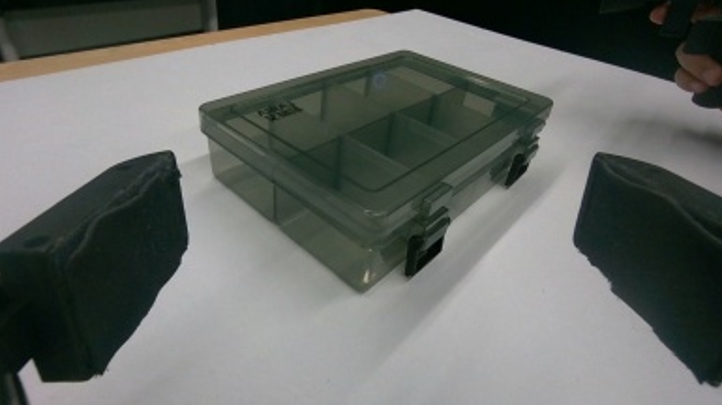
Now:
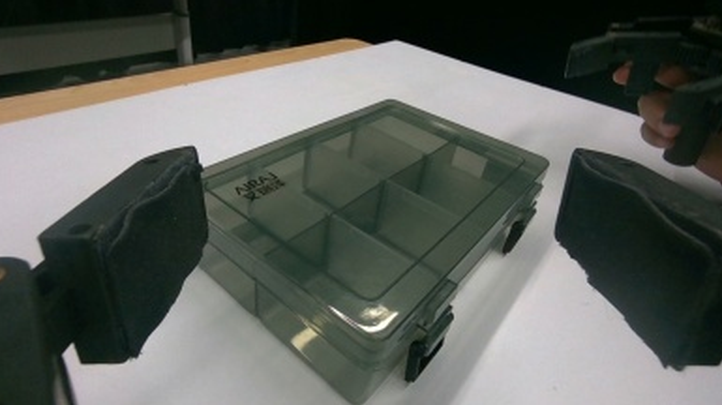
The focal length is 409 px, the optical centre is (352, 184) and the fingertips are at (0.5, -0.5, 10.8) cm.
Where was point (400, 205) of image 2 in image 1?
[408, 133]
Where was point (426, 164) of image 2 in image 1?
[435, 102]
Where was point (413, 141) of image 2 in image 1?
[424, 85]
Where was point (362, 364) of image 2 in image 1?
[363, 242]
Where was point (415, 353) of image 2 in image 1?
[413, 246]
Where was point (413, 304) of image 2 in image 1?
[409, 196]
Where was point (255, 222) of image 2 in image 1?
[276, 136]
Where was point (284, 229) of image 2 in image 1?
[301, 143]
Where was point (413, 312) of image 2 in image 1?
[409, 201]
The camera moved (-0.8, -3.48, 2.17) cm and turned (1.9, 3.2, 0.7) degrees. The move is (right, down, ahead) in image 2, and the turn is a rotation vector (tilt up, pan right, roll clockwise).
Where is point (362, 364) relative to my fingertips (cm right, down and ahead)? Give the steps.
Match in image 1: (363, 242)
Lens distortion: small
Corrected for the turn = (363, 242) rotated by (-1.9, -3.2, -0.7) degrees = (341, 256)
Disparity in y = 256 - 364 = -108 px
Pixels from centre = 256 - 184 = 72 px
Depth = (focal length × move down - pixels from centre × move ahead) / disparity = (409 × (-3.48) - 72 × 2.17) / (-108) = (-1423.32 - 156.24) / (-108) = -1579.56 / (-108) = 14.6 cm
Right of the camera = (x - centre x) × depth / focal length = (362 - 352) × 14.6 / 409 = 0.4 cm
Down from the camera = (y - centre y) × depth / focal length = (364 - 184) × 14.6 / 409 = 6.4 cm
Offset = (right, down, depth) - fingertips = (0.4, 6.4, 14.6) - (0.5, -0.5, 10.8) = (-0.1, 6.9, 3.8) cm
Is that point where the fingertips would close? no
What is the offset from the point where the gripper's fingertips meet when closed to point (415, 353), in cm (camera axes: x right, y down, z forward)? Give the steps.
Match in image 1: (413, 246)
Lens distortion: small
Corrected for the turn = (413, 246) rotated by (-1.9, -3.2, -0.7) degrees = (391, 259)
Disparity in y = 259 - 353 = -94 px
Pixels from centre = 259 - 184 = 75 px
Depth = (focal length × move down - pixels from centre × move ahead) / disparity = (409 × (-3.48) - 75 × 2.17) / (-94) = (-1423.32 - 162.75) / (-94) = -1586.07 / (-94) = 16.9 cm
Right of the camera = (x - centre x) × depth / focal length = (415 - 352) × 16.9 / 409 = 2.6 cm
Down from the camera = (y - centre y) × depth / focal length = (353 - 184) × 16.9 / 409 = 7.0 cm
Offset = (right, down, depth) - fingertips = (2.6, 7.0, 16.9) - (0.5, -0.5, 10.8) = (2.1, 7.5, 6.1) cm
Is that point where the fingertips would close? no
